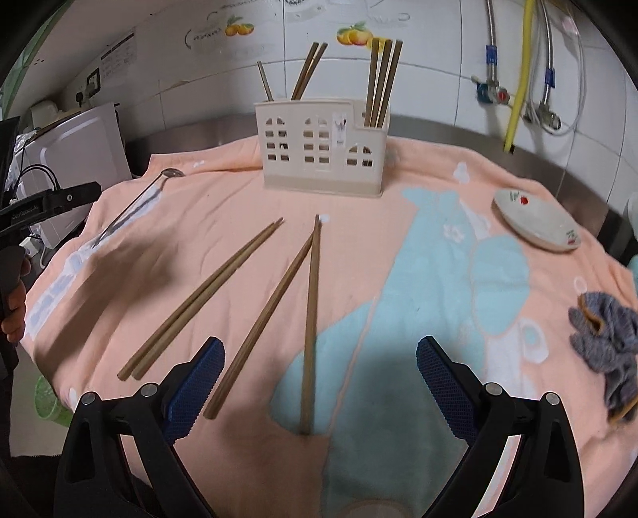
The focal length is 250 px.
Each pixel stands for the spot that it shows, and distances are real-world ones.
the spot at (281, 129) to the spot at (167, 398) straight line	0.346 metres
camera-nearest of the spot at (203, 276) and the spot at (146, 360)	the spot at (146, 360)
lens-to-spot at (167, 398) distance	0.060 metres
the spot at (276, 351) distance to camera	0.172 metres
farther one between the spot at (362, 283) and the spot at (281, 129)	the spot at (281, 129)
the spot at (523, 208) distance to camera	0.325 metres
